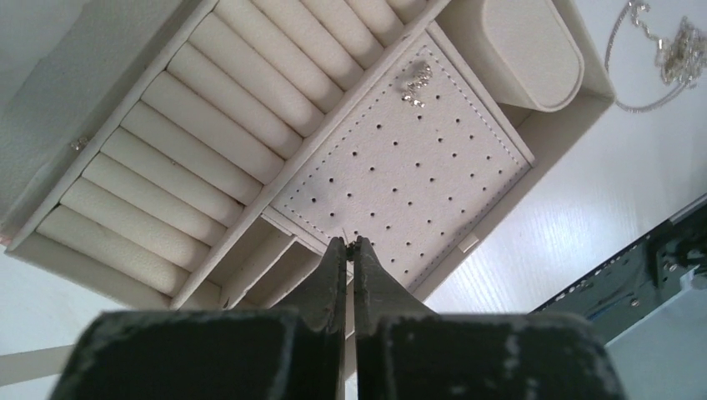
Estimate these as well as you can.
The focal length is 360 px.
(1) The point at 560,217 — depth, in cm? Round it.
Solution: Maybe 33 centimetres.
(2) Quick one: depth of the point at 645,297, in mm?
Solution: The camera is 411 millimetres from the point at 645,297.
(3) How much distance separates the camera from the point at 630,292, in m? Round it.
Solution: Roughly 0.40 metres.
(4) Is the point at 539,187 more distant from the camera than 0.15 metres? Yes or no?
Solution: yes
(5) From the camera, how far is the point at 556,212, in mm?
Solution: 322 millimetres or so.
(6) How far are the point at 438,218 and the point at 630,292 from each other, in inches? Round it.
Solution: Roughly 14 inches in a straight line.
